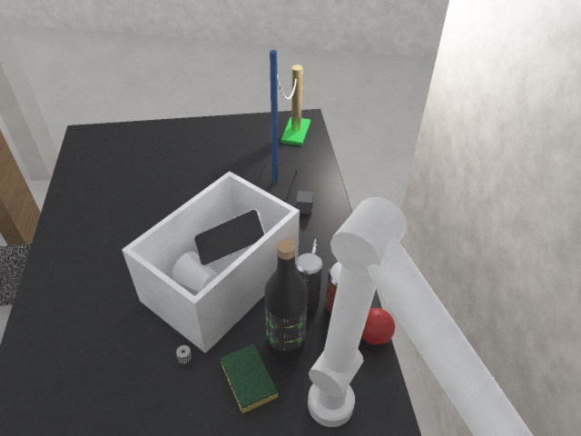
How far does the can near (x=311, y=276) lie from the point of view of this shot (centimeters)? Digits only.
98.8
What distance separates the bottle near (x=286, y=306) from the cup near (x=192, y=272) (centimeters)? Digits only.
28.6
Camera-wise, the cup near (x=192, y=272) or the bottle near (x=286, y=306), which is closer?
bottle
